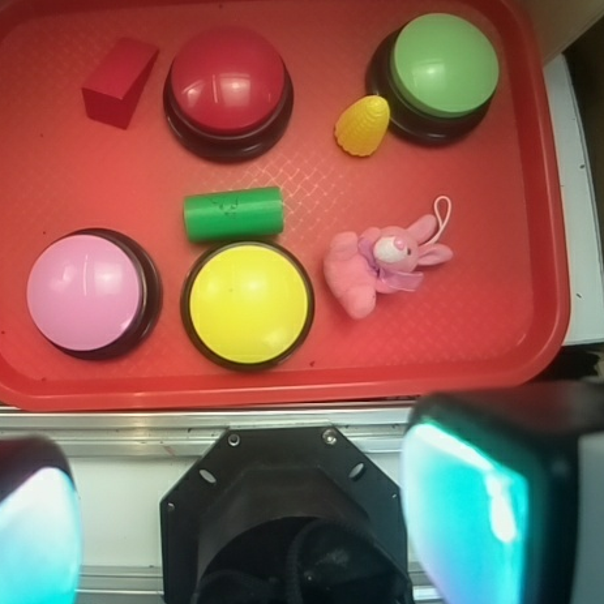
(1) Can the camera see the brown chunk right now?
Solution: Nope
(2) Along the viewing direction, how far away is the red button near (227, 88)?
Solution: 10.6 inches
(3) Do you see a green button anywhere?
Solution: Yep
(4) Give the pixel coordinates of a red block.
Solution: (119, 82)
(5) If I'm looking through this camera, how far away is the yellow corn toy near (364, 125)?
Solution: 10.8 inches
